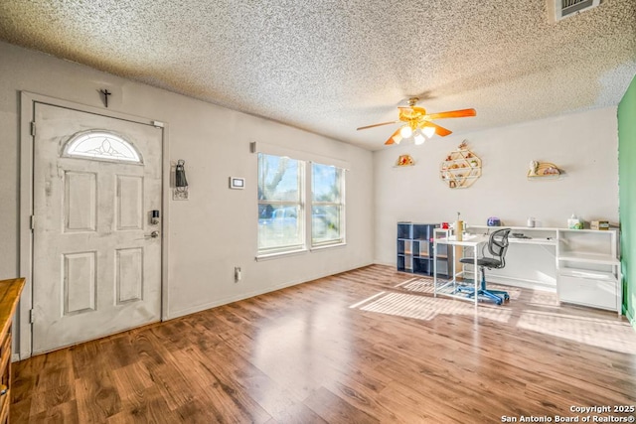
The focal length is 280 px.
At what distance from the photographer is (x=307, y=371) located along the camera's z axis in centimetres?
214

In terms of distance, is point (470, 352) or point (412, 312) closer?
point (470, 352)

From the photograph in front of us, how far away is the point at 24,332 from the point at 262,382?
2.07m

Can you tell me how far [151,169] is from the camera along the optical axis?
3.02 metres

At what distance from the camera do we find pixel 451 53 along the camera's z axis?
237cm

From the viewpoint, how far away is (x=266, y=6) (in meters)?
1.84

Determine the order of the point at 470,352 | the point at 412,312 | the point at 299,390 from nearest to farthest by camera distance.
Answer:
the point at 299,390
the point at 470,352
the point at 412,312

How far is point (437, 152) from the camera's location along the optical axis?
525cm

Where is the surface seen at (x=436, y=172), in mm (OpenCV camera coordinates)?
(2244, -751, 5273)

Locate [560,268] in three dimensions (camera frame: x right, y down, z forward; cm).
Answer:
(320, 75, 368)

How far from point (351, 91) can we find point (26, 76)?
2954 mm

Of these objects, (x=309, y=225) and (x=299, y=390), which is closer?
(x=299, y=390)

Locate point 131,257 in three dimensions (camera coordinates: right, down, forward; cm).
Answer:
(-193, 47, 289)

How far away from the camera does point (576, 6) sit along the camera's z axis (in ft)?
5.87

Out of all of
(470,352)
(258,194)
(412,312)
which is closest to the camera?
(470,352)

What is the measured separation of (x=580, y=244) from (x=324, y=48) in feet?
14.1

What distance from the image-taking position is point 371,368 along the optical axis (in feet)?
7.11

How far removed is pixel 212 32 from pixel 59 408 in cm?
274

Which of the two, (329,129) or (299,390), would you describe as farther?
(329,129)

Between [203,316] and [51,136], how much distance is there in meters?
2.28

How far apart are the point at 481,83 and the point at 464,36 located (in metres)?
1.04

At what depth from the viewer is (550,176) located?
13.6 ft

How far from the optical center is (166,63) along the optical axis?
8.41 ft
